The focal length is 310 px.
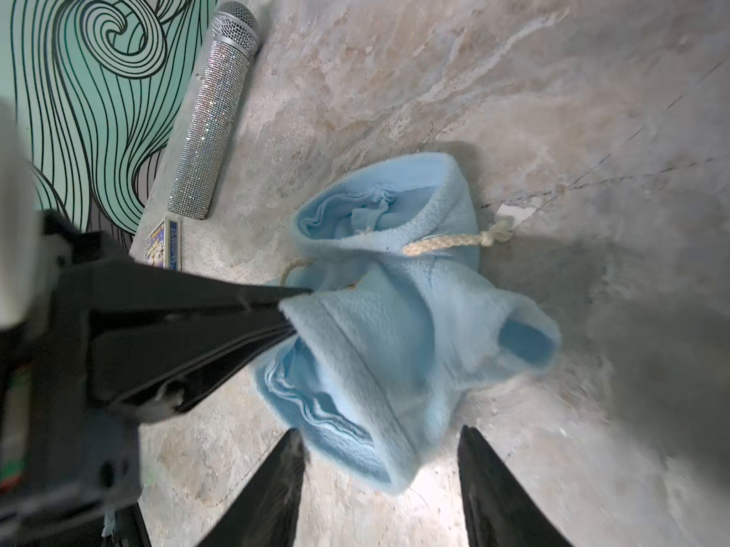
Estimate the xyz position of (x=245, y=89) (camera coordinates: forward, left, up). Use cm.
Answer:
(37.9, 14.4, 21.1)

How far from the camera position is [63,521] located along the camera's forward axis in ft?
0.320

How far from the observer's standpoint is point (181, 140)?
469mm

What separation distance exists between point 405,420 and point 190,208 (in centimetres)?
34.1

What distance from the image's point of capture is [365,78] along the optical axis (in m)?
0.252

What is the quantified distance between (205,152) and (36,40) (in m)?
0.305

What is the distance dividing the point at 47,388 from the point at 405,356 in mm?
115

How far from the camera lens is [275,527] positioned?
76 millimetres

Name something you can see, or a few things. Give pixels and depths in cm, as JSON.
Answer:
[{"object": "small light-blue fleece hoodie", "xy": [393, 331], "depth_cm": 12.7}, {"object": "small printed card", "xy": [163, 244], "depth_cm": 39.8}]

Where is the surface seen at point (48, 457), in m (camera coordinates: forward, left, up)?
(0.090, 0.087, -0.047)

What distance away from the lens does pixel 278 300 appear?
135 mm

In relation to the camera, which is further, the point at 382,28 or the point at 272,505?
the point at 382,28

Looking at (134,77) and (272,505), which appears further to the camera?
(134,77)

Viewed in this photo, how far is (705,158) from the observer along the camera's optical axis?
119 mm

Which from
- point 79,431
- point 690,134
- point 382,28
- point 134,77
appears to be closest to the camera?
point 79,431

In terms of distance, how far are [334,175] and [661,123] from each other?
0.201m

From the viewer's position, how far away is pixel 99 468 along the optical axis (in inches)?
3.85

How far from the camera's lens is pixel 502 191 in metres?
0.168
